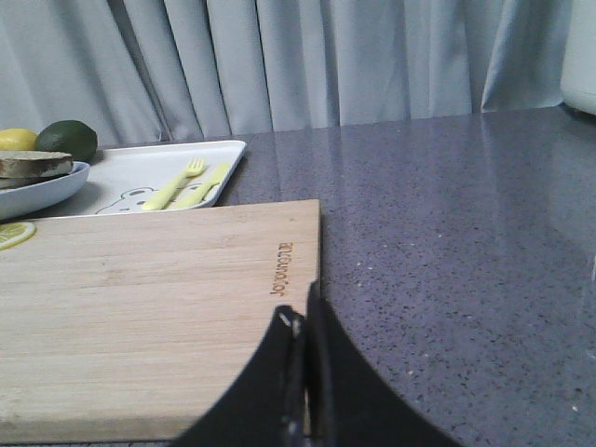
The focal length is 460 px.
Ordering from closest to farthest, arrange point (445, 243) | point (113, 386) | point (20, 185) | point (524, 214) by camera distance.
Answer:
point (113, 386)
point (445, 243)
point (524, 214)
point (20, 185)

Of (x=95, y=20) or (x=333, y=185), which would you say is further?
(x=95, y=20)

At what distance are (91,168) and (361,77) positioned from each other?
422 millimetres

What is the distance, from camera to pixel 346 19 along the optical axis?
0.678m

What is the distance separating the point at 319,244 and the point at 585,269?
17.8 cm

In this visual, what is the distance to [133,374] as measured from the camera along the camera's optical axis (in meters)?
0.226

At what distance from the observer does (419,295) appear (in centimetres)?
29.0

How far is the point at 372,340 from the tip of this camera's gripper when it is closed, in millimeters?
149

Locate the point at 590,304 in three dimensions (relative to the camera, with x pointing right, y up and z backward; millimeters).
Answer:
(170, -53, -267)

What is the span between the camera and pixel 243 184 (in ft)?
1.739

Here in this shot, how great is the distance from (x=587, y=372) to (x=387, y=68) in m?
0.588

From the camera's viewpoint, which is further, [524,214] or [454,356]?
[524,214]

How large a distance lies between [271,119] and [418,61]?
0.249 meters

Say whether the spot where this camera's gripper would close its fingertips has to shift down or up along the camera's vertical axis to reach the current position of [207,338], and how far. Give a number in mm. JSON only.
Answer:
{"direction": "down", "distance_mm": 35}

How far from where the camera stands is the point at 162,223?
398mm

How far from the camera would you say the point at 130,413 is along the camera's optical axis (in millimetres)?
204

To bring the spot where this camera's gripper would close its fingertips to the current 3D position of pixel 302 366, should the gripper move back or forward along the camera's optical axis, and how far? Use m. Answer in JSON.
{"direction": "back", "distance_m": 0.027}

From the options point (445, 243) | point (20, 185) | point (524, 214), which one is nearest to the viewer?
point (445, 243)

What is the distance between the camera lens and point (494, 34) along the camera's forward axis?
69.4 centimetres

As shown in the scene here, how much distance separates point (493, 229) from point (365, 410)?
1.083 feet

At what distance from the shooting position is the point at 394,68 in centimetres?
72.3

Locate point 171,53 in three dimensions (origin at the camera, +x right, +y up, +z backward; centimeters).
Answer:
(-19.5, 25.1, -72.9)

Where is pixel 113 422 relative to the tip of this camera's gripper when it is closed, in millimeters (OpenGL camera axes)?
(-83, -60, -87)

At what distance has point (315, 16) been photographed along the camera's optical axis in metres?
0.690

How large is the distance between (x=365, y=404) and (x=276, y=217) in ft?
1.038

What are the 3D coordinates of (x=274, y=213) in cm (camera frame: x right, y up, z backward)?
(-1.8, -0.1, -39.3)

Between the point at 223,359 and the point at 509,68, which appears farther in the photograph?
the point at 509,68
